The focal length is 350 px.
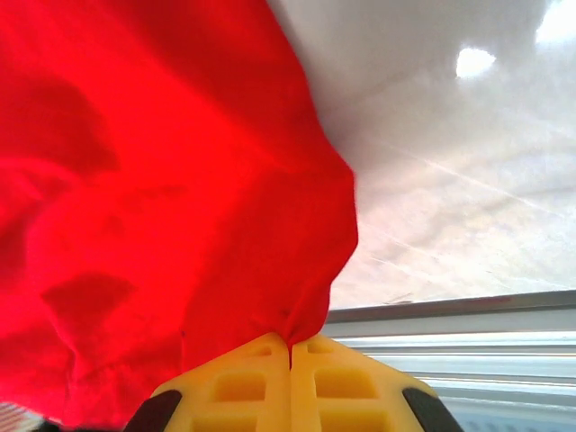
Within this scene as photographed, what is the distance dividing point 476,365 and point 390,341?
42 mm

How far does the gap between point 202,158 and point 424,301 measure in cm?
10.6

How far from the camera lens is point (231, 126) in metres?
0.098

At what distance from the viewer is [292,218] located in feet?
0.351

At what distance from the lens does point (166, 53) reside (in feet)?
0.297

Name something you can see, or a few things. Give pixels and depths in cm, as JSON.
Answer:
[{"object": "red t-shirt", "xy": [153, 206], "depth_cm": 13.3}]

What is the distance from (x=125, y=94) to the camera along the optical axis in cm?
10.5

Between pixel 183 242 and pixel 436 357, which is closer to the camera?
pixel 183 242

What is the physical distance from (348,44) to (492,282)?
9.8cm

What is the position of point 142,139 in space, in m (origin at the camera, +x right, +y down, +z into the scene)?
(-0.046, -0.025, 0.115)

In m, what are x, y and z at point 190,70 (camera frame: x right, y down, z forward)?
(-0.024, -0.038, 0.092)

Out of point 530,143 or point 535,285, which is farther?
point 535,285

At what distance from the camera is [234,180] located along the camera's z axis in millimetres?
112

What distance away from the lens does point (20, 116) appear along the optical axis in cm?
12.1

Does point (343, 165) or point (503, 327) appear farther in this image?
point (503, 327)

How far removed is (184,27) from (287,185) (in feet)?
0.161

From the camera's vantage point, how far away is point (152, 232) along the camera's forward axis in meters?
0.140

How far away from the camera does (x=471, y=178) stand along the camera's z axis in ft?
0.322
